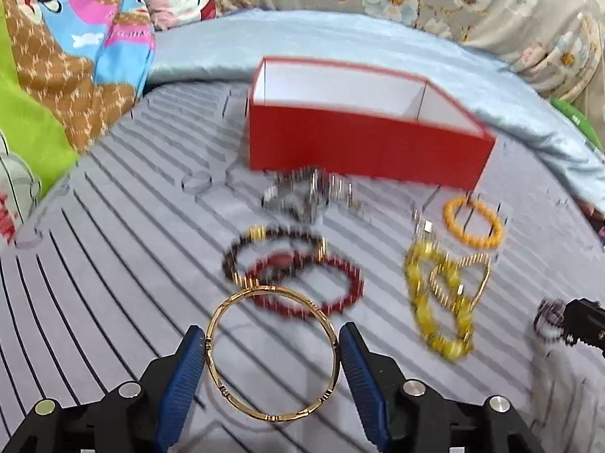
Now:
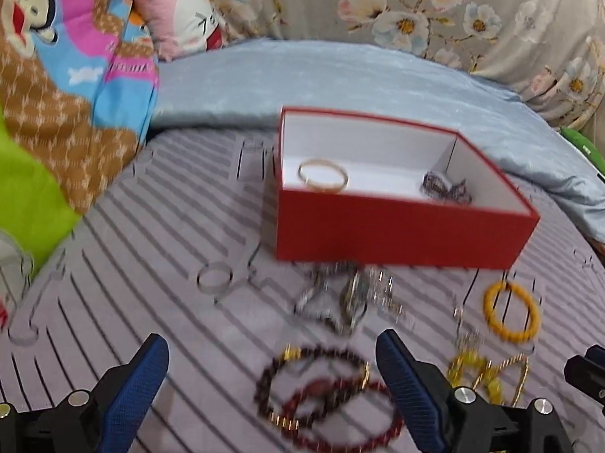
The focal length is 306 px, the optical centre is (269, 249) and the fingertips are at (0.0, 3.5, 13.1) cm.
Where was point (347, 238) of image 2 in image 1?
[313, 150]
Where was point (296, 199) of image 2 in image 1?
[265, 112]
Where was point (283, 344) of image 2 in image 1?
[250, 225]
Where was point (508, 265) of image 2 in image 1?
[471, 186]
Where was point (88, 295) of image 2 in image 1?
[88, 202]
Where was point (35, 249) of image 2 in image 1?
[42, 174]
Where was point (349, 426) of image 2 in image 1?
[306, 292]
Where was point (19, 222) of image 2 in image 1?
[30, 150]
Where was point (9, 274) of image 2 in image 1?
[19, 194]
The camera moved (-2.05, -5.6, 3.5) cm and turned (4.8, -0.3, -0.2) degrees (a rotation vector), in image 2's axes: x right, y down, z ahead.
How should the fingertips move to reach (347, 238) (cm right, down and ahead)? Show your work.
Match in image 1: (313, 150)
Lens distortion: too large to triangulate
Estimated depth: about 21.0 cm
Right of the camera: about 5.5 cm
Down from the camera: about -0.8 cm
Offset = (right, down, depth) - fingertips = (5.5, -0.8, 21.0) - (0.0, 3.5, 13.1) = (5.5, -4.3, 7.9) cm
Between the fingers? no
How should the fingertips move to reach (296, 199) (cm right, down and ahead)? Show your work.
Match in image 1: (265, 112)
Lens distortion: too large to triangulate
Estimated depth: about 19.0 cm
Right of the camera = (x - centre x) * depth / focal length = (296 - 269) * 19.0 / 306 = 1.7 cm
Down from the camera = (y - centre y) * depth / focal length = (199 - 249) * 19.0 / 306 = -3.1 cm
Offset = (right, down, depth) - fingertips = (1.7, -3.1, 19.0) - (0.0, 3.5, 13.1) = (1.7, -6.6, 5.9) cm
Between the fingers? no
